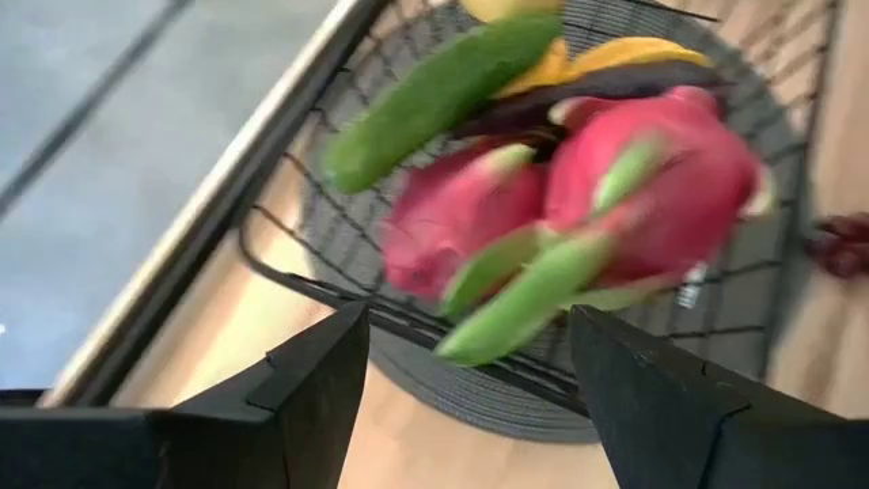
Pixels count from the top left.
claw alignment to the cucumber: left by 0.1 inches and up by 2.3 inches
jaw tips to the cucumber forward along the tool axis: 5.9 inches
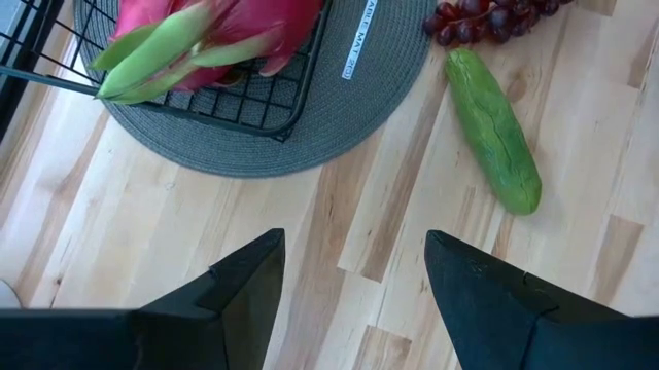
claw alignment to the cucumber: right by 4.8 inches and up by 0.7 inches
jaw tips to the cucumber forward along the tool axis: 7.7 inches
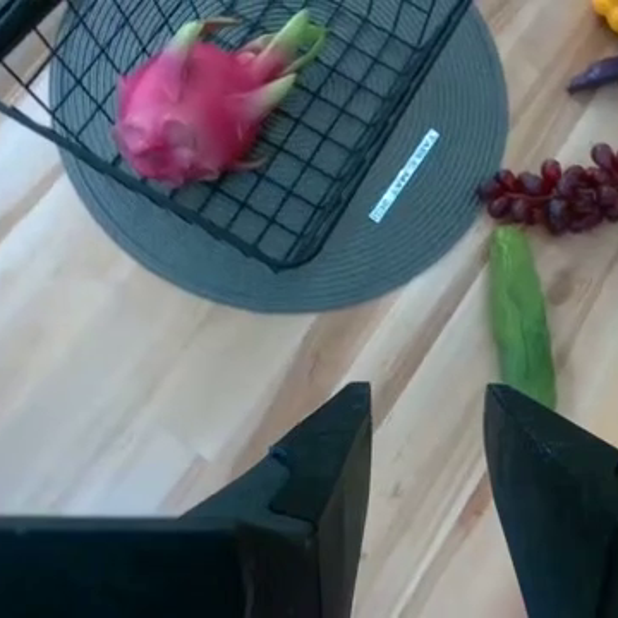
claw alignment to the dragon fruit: left by 5.1 inches and up by 2.6 inches
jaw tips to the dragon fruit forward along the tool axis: 11.3 inches
